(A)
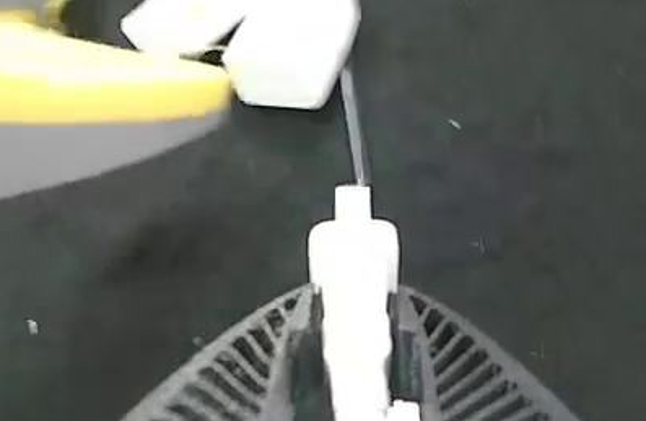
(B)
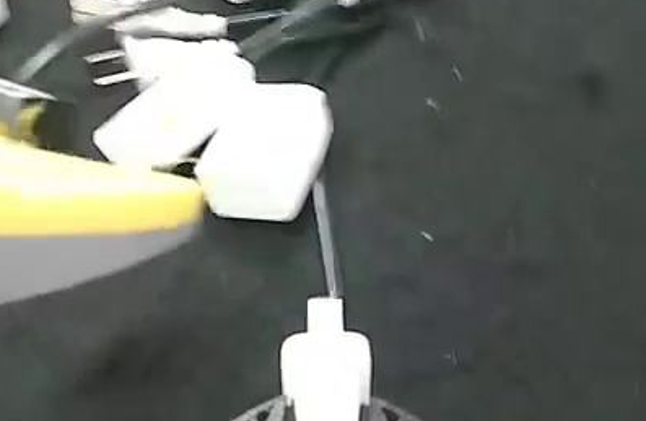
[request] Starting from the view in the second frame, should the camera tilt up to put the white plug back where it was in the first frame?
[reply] no
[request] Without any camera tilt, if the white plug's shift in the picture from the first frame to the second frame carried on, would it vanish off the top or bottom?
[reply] bottom
